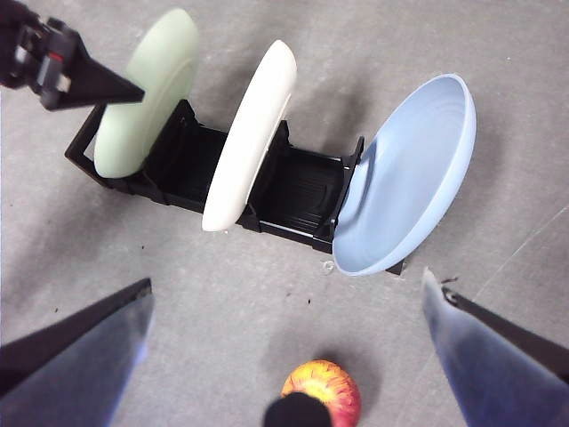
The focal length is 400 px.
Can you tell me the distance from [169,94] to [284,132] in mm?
128

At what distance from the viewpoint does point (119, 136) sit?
36.7 cm

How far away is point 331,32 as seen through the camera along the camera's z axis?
1.925 feet

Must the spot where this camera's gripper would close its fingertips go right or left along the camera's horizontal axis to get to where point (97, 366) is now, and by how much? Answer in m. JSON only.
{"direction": "left", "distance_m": 0.041}

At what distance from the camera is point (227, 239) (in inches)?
18.76

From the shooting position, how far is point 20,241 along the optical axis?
1.718 ft

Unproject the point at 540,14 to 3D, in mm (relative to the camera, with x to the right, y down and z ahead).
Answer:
(332, -263, 532)

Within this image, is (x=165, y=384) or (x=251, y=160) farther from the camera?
(x=251, y=160)

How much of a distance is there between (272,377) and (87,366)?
350 millimetres

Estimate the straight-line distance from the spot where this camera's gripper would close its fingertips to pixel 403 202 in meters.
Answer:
0.27

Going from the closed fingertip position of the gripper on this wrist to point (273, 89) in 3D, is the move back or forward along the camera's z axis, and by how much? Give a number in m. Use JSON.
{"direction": "forward", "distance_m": 0.189}

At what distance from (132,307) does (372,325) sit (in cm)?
34.6

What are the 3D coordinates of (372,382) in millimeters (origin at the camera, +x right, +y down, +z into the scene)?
(13, 27, 63)

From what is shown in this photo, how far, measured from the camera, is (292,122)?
1.749ft

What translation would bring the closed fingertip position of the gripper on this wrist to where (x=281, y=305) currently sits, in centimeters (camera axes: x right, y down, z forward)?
(-1.1, 7.5, 30.0)

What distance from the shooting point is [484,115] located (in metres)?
0.49

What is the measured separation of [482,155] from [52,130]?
1.947 ft

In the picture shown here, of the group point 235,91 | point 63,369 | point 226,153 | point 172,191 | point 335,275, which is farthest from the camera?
point 235,91

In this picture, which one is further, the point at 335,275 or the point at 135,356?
the point at 335,275

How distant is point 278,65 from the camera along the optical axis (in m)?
0.33

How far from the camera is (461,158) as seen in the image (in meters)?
0.28

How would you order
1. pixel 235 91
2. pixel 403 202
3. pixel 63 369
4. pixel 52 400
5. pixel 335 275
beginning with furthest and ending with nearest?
pixel 235 91, pixel 335 275, pixel 403 202, pixel 63 369, pixel 52 400

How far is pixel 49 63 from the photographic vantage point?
0.31 metres

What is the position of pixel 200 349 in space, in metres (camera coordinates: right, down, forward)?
(-0.097, 0.146, 0.427)

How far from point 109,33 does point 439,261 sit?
2.044 feet

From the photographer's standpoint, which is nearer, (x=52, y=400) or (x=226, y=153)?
(x=52, y=400)

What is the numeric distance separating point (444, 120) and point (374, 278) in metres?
0.18
